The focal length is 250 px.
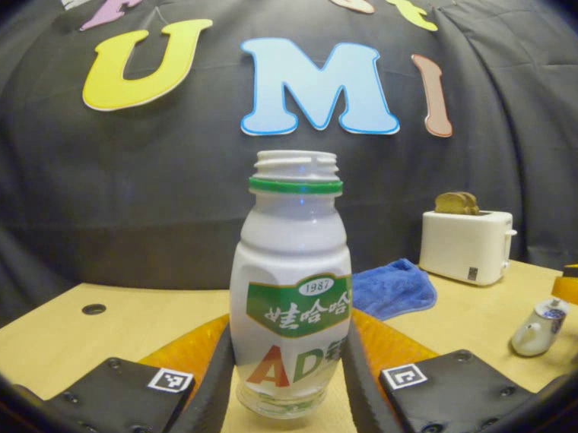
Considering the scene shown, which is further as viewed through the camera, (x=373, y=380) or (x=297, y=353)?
(x=297, y=353)

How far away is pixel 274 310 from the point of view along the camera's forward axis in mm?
87

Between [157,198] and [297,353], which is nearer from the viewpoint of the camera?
[297,353]

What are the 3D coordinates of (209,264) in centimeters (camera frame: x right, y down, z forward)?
(-18.7, 13.1, 55.4)

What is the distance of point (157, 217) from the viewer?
517 millimetres

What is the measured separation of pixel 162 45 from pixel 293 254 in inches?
27.85

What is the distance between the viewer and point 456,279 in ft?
1.617

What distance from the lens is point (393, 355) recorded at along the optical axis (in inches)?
3.28

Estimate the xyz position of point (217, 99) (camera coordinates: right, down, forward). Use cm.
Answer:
(-16.2, -29.7, 48.2)

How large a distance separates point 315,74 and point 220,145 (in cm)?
30.2

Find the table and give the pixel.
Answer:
(45,336)

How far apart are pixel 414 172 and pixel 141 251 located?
74.5cm

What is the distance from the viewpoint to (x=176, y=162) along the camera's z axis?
19.64 inches

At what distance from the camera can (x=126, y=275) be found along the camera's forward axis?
0.533 meters

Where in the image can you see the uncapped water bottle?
[291, 285]

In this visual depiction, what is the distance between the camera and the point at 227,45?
458 mm

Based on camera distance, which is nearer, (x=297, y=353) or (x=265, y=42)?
(x=297, y=353)

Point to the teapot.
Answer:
(538, 325)

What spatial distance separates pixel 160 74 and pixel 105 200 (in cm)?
38.4

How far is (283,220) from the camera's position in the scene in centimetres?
9.0
